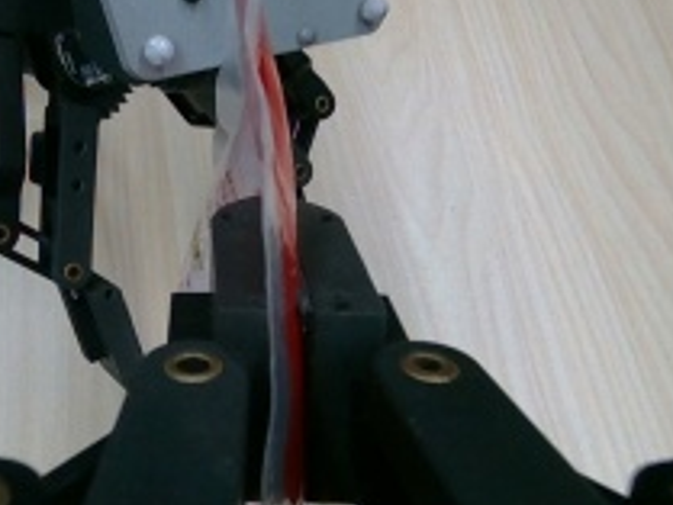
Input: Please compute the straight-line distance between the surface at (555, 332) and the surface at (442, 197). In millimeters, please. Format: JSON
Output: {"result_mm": 86}
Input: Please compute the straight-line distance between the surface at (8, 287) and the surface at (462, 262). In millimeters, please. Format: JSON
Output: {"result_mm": 228}
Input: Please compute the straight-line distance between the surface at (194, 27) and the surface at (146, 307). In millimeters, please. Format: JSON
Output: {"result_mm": 216}
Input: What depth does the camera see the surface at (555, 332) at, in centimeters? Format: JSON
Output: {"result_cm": 37.1}
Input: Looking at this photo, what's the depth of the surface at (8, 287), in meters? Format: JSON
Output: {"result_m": 0.323}
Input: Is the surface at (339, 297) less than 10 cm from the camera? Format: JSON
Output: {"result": true}
